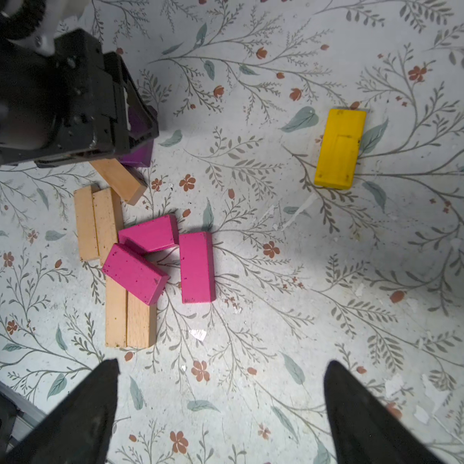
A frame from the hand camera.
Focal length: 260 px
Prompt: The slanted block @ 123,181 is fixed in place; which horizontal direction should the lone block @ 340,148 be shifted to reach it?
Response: Left.

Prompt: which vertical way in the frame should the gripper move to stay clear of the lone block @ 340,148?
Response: Down.

